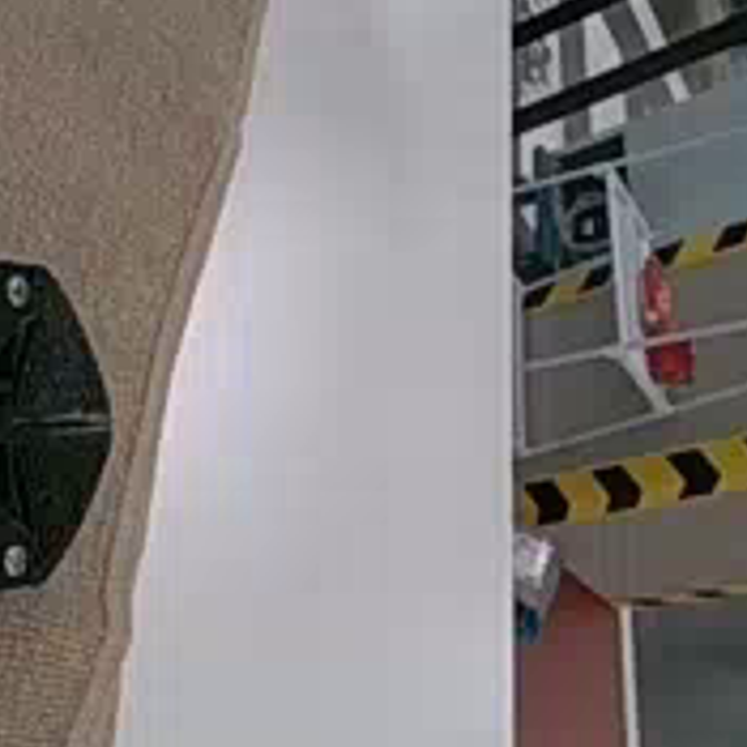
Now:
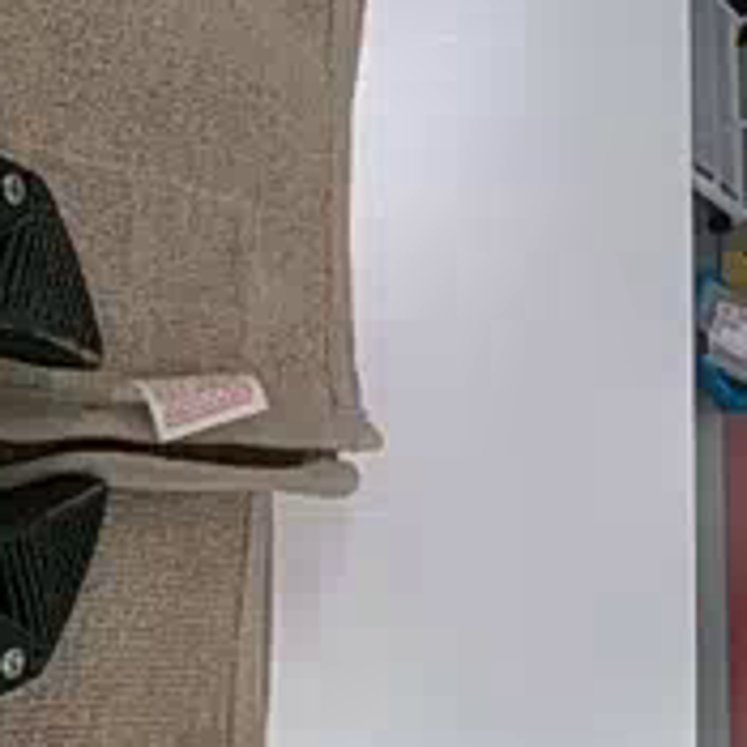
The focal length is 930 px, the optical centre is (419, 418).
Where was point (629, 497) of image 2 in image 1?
[464, 506]
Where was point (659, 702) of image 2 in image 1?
[486, 693]
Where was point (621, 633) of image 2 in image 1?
[455, 618]
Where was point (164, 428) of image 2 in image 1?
moved
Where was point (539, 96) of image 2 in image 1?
[405, 173]
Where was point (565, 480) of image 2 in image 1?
[414, 468]
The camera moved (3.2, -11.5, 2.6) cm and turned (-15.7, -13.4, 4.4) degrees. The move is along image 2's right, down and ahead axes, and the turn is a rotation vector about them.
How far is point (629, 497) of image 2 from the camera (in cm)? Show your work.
Same point in image 1: (464, 506)
Lens distortion: small
Without the rotation = (464, 506) rotated by (15.7, 13.4, -4.4) degrees = (689, 234)
Disparity in y = 234 - 497 = -263 px
Pixels from centre = 234 - 418 = -184 px
Depth = (focal length · move down - pixels from centre · move ahead) / disparity = (930 · (-11.5) - (-184) · 2.6) / (-263) = (-10695 - (-478.4)) / (-263) = -10216.6 / (-263) = 38.8 cm
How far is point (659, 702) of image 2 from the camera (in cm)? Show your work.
Same point in image 1: (486, 693)
Lens distortion: small
Without the rotation = (486, 693) rotated by (15.7, 13.4, -4.4) degrees = (718, 422)
Disparity in y = 422 - 702 = -280 px
Pixels from centre = 422 - 418 = 4 px
Depth = (focal length · move down - pixels from centre · move ahead) / disparity = (930 · (-11.5) - 4 · 2.6) / (-280) = (-10695 - 10.4) / (-280) = -10705.4 / (-280) = 38.2 cm
